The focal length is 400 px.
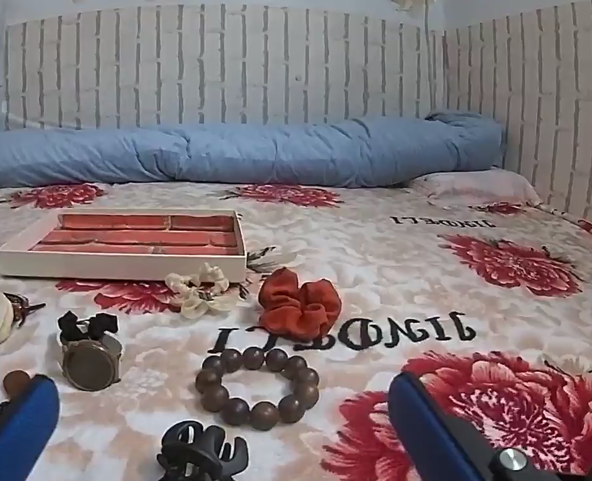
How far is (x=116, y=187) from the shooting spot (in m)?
0.984

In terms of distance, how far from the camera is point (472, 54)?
1331mm

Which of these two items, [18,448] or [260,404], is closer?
[18,448]

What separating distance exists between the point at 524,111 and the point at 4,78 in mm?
1907

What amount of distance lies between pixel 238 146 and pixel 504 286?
80.4 centimetres

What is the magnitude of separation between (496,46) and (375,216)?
3.004 feet

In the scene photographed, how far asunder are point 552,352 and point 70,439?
1.457 ft

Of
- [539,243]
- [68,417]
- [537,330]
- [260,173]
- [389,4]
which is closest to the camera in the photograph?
[68,417]

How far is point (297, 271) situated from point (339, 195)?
53.1 cm

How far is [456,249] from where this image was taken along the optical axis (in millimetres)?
668

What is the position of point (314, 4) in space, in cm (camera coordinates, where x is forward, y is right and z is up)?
(137.5, 11.0, 92.1)

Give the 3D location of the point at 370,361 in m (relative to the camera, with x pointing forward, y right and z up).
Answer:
(0.339, 0.068, -0.105)

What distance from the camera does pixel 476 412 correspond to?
26.5 cm

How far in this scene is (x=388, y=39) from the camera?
4.820 feet

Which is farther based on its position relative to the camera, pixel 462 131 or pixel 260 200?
pixel 462 131

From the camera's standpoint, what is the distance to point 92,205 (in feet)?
2.606

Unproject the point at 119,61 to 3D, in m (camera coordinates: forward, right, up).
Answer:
(1.296, -0.637, 0.692)

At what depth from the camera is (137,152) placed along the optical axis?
1023 millimetres

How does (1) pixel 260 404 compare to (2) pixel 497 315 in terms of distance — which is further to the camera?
(2) pixel 497 315

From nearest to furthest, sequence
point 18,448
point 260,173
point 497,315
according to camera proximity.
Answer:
point 18,448
point 497,315
point 260,173

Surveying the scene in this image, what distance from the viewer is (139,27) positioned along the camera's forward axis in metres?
1.272

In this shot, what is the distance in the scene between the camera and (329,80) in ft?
4.857

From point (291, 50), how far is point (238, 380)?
1.398 metres
